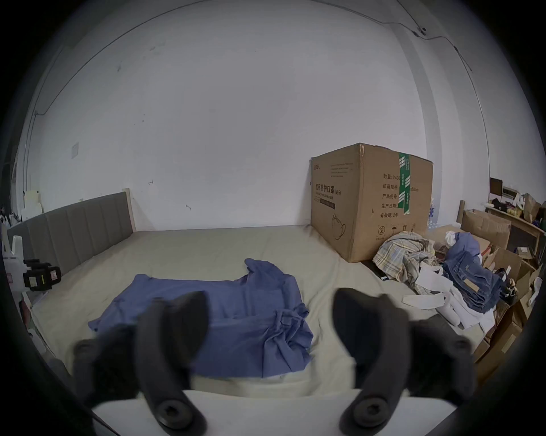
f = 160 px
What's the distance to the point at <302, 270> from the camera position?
59.8 cm
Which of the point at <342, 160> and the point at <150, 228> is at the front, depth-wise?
The point at <342, 160>
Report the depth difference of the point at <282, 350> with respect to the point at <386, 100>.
-68.8 cm
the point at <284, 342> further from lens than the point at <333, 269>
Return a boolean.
False
